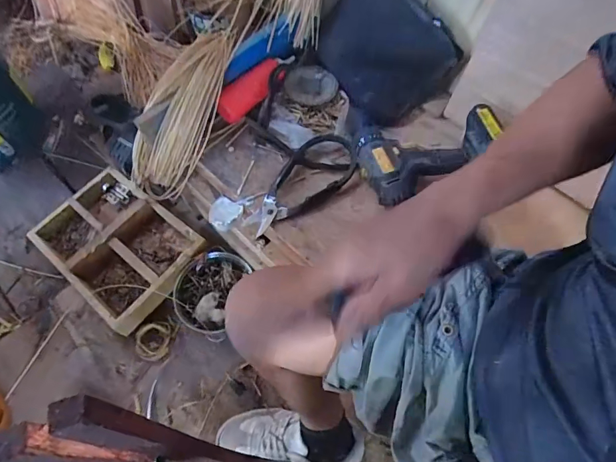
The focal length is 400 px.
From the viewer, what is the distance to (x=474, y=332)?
400 millimetres

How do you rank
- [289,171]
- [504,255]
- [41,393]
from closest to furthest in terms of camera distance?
1. [504,255]
2. [289,171]
3. [41,393]

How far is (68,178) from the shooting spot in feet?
3.563

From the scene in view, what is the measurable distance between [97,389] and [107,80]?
979 millimetres

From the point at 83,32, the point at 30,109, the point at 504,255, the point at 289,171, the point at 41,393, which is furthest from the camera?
the point at 83,32

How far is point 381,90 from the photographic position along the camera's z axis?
0.715 metres

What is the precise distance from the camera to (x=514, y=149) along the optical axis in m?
0.288

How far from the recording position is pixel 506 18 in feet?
1.897

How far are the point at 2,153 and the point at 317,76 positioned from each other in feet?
2.906

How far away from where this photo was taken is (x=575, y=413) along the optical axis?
254mm

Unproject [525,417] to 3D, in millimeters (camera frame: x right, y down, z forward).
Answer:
(155, 132, 284)

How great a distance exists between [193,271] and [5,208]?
22.65 inches

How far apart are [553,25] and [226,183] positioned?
569 mm

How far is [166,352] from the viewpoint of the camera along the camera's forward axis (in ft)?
2.669

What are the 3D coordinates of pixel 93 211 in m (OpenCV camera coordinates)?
(-0.512, -0.047, 0.955)

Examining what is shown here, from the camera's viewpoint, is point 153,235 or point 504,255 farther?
point 153,235

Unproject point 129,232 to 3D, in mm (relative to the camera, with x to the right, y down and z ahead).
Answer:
(-408, 4, 914)

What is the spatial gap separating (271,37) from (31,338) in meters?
0.787

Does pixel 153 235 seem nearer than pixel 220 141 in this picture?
No

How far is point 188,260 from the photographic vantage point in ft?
2.819

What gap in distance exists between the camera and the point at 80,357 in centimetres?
84.2

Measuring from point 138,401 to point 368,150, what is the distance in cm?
64.9
